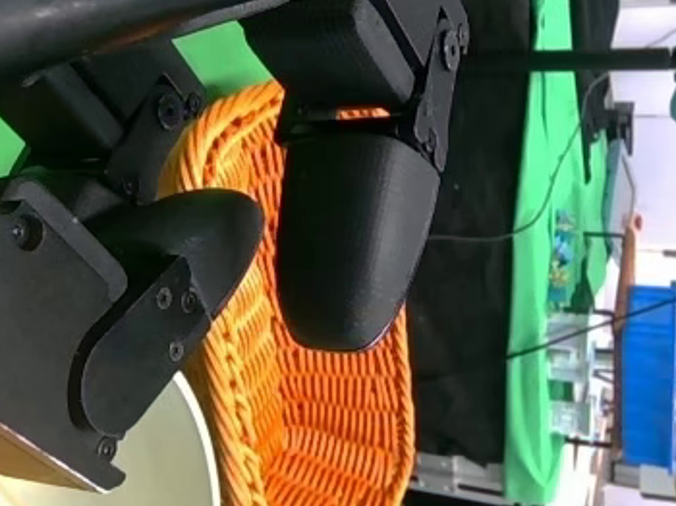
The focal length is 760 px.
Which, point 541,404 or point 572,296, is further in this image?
point 572,296

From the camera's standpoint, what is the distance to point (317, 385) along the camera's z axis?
52.1 cm

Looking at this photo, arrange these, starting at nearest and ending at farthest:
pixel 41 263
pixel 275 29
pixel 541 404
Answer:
pixel 41 263
pixel 275 29
pixel 541 404

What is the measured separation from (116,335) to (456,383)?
40.38 inches

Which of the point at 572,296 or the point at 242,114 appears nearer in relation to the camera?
the point at 242,114

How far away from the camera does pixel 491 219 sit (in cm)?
96.0

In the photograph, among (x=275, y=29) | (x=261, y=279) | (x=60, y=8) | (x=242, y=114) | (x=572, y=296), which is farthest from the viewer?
(x=572, y=296)

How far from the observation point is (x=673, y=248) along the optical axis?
6.928 feet

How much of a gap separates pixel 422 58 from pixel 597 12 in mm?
1149

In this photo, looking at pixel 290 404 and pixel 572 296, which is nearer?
pixel 290 404

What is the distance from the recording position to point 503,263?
0.981 meters

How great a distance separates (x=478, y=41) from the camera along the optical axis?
2.828 feet

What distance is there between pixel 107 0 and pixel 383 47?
6.2 cm

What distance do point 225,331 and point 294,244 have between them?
0.613 ft

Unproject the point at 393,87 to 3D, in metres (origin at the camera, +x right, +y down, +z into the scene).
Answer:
(0.009, -0.028, 0.125)

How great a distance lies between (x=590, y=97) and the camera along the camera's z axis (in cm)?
116.8

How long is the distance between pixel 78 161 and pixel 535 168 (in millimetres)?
875

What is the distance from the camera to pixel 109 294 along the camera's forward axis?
0.099 metres

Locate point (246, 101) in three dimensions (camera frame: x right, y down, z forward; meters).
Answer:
(-0.039, -0.065, 0.321)

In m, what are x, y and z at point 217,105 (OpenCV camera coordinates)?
(-0.049, -0.060, 0.304)

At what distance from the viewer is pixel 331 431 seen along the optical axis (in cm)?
52.5

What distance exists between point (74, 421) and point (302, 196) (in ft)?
0.179

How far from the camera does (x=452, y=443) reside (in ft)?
3.746
